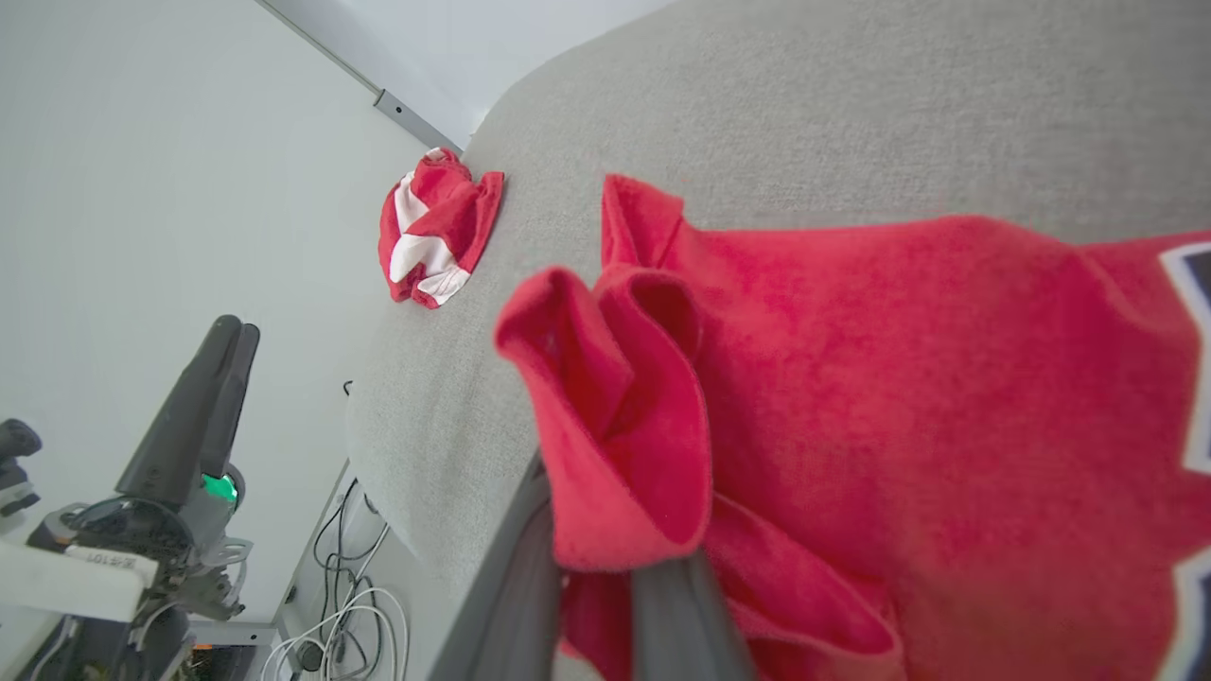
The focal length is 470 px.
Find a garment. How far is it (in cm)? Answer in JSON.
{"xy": [439, 206], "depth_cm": 35.7}
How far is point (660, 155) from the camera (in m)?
0.27
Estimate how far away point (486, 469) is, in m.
0.26
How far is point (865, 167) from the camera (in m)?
0.18
